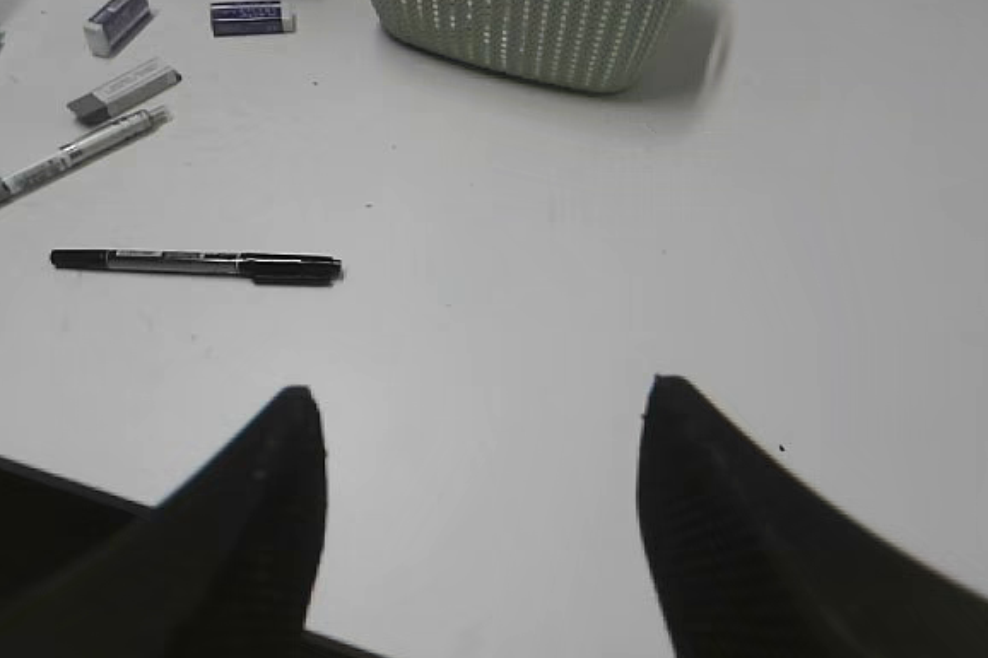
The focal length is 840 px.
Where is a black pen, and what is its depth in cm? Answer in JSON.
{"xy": [270, 269], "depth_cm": 40.7}
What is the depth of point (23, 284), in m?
0.399
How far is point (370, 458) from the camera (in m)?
0.358
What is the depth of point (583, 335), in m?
0.402
